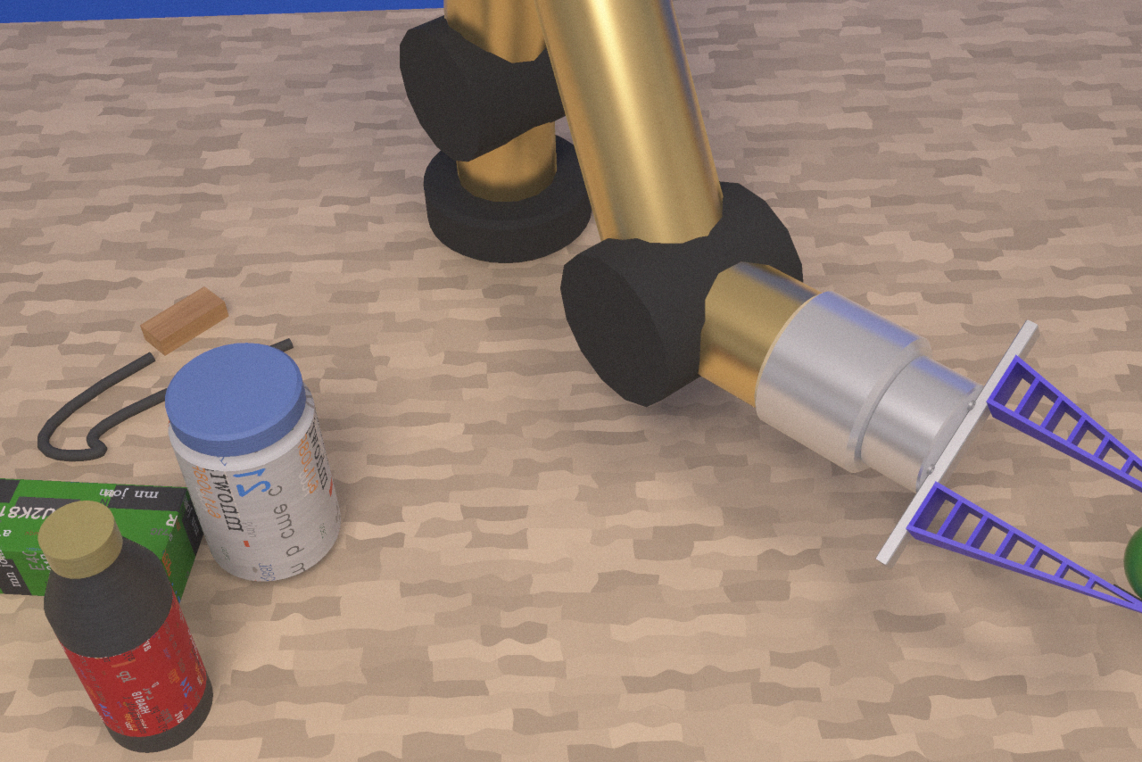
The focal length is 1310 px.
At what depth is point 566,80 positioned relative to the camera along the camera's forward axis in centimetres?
63.3

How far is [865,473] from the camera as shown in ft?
2.359

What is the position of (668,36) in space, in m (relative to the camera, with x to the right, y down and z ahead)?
(0.047, -0.164, 0.625)

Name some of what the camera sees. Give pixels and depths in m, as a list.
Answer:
- block [184,320]: 0.800 m
- jar [253,460]: 0.610 m

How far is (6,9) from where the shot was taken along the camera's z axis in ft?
3.741

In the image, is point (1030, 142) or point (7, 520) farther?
point (1030, 142)

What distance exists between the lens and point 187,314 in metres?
0.804

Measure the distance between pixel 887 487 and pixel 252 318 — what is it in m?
0.397

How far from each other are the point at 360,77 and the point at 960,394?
594 mm

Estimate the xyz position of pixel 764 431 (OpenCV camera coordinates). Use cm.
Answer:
(10.9, 2.9, 74.2)

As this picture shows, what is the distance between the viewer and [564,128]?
0.952m

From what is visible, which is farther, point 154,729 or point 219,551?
point 219,551

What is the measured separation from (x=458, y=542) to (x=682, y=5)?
563 mm

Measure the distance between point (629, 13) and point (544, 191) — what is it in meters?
0.241

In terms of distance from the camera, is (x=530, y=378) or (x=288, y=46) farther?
(x=288, y=46)

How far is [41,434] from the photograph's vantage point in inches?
29.32

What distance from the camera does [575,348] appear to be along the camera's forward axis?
793 mm

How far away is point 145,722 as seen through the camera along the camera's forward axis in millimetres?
593
